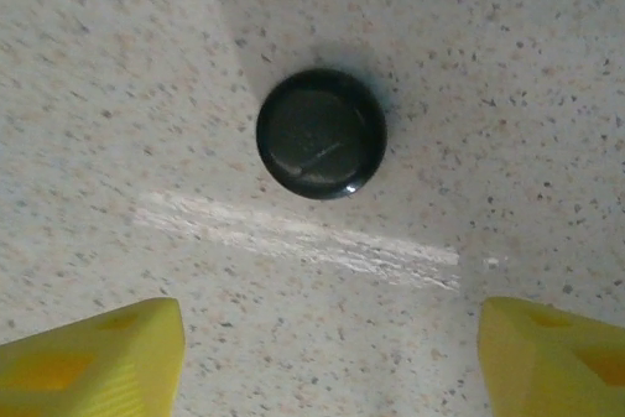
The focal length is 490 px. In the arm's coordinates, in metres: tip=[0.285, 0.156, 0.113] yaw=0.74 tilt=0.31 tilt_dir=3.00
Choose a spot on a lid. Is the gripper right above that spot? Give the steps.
Lid: at (322, 126)
Where the gripper would land: (379, 171)
Gap right in the image ≈ -0.019 m
Gap up in the image ≈ 0.023 m
Image right, in the arm's axes = (cos(yaw), sin(yaw)) = (cos(0.74), sin(0.74)) = (0.738, 0.674)
Image up, in the arm's axes = (-sin(yaw), cos(yaw)) = (-0.674, 0.738)
Move = gap right · image right + gap up · image up = -0.019 · (0.738, 0.674) + 0.023 · (-0.674, 0.738) = (-0.030, 0.004) m
Target = tip + move = (0.285, 0.156) + (-0.030, 0.004) = (0.255, 0.160) m
Distance to move = √((-0.030)² + 0.004²) = 0.030 m
Lined up (within 0.02 m)? 0.030 ≥ 0.02, so no
